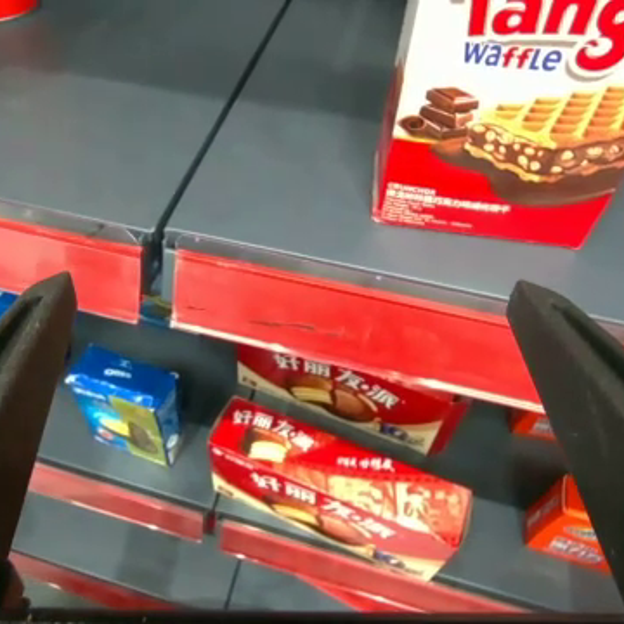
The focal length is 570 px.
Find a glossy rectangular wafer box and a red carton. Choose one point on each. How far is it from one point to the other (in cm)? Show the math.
Glossy rectangular wafer box: at (375, 505), depth ≈ 50.0 cm
Red carton: at (409, 416), depth ≈ 60.0 cm
Offset in the image plane ≈ 8.3 cm
Depth offset = 60.0 − 50.0 = 10.0 cm
Distance = √(offset in the image plane² + depth offset²) = √(8.3² + 10.0²) = 13.0 cm
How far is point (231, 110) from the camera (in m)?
0.352
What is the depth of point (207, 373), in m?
0.704
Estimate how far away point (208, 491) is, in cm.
62.4
